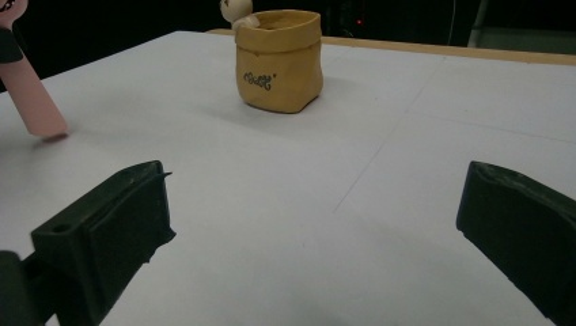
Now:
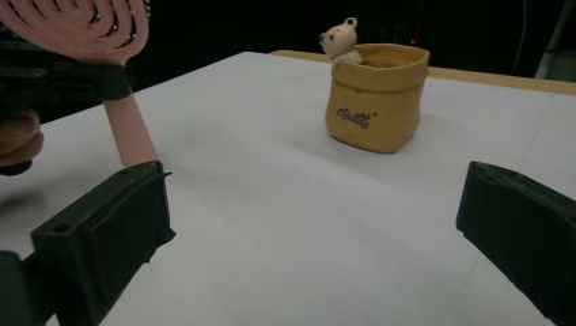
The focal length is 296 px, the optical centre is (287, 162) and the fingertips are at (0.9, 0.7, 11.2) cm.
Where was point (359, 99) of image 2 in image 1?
[259, 62]
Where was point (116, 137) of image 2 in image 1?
[17, 104]
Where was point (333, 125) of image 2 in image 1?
[243, 91]
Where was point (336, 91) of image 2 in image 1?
[240, 57]
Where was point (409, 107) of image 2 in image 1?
[306, 68]
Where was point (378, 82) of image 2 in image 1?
[271, 43]
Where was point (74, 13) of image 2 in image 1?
out of view
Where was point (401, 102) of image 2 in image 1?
[296, 62]
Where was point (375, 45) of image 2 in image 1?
[277, 12]
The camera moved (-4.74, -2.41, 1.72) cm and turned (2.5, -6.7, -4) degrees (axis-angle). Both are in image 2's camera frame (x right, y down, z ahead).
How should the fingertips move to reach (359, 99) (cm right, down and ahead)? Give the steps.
In image 1: (259, 62)
Lens distortion: small
Corrected for the turn = (259, 62) rotated by (-2.5, 6.7, 4) degrees = (300, 76)
Shift in x = 300 − 359 = -59 px
Pixels from centre = 300 − 287 = 13 px
Depth = (focal length × move right − pixels from centre × move ahead) ÷ shift = (296 × (-4.74) − 13 × 1.72) ÷ (-59) = (-1403.04 − 22.36) ÷ (-59) = -1425.4 ÷ (-59) = 24.2 cm
Right of the camera = (x − centre x) × depth ÷ focal length = (359 − 287) × 24.2 ÷ 296 = 5.9 cm
Down from the camera = (y − centre y) × depth ÷ focal length = (99 − 162) × 24.2 ÷ 296 = -5.2 cm
Offset = (right, down, depth) − fingertips = (5.9, -5.2, 24.2) − (0.9, 0.7, 11.2) = (5.0, -5.9, 13.0) cm
Between the fingers? no
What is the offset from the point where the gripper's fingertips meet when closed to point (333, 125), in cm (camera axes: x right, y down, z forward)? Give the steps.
In image 1: (243, 91)
Lens distortion: small
Corrected for the turn = (243, 91) rotated by (-2.5, 6.7, 4) degrees = (283, 103)
Shift in x = 283 − 333 = -50 px
Pixels from centre = 283 − 287 = -4 px
Depth = (focal length × move right − pixels from centre × move ahead) ÷ shift = (296 × (-4.74) − (-4) × 1.72) ÷ (-50) = (-1403.04 − (-6.88)) ÷ (-50) = -1396.16 ÷ (-50) = 27.9 cm
Right of the camera = (x − centre x) × depth ÷ focal length = (333 − 287) × 27.9 ÷ 296 = 4.3 cm
Down from the camera = (y − centre y) × depth ÷ focal length = (125 − 162) × 27.9 ÷ 296 = -3.5 cm
Offset = (right, down, depth) − fingertips = (4.3, -3.5, 27.9) − (0.9, 0.7, 11.2) = (3.4, -4.2, 16.7) cm
Between the fingers? no
